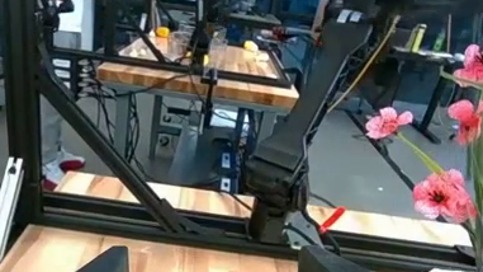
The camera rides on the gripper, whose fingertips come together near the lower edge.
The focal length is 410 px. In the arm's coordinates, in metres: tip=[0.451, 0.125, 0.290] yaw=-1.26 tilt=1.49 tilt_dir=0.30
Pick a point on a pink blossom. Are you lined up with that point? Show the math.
Pink blossom: pixel (443, 198)
Spot straight below the gripper: below the image
Error right in the image ≈ 0.166 m
Error up in the image ≈ 0.155 m
Image right, in the arm's axes = (cos(yaw), sin(yaw)) = (cos(-1.26), sin(-1.26)) = (0.306, -0.952)
Image up, in the arm's axes = (-sin(yaw), cos(yaw)) = (0.952, 0.306)
Move = error right × image right + error up × image up = 0.166 × (0.306, -0.952) + 0.155 × (0.952, 0.306) = (0.198, -0.111) m
Target = tip + move = (0.451, 0.125) + (0.198, -0.111) = (0.649, 0.014) m
Distance to move = √(0.198² + (-0.111)²) = 0.227 m
Lined up (within 0.02 m)? 0.227 ≥ 0.02, so no
